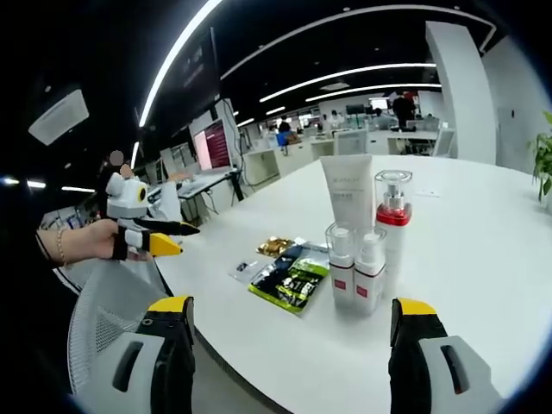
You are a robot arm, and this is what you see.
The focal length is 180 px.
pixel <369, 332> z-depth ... 0.171 m
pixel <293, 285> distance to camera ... 0.276 m
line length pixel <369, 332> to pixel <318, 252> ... 0.186 m
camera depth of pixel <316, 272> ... 0.288 m
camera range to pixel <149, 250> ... 0.195 m
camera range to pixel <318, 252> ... 0.338 m
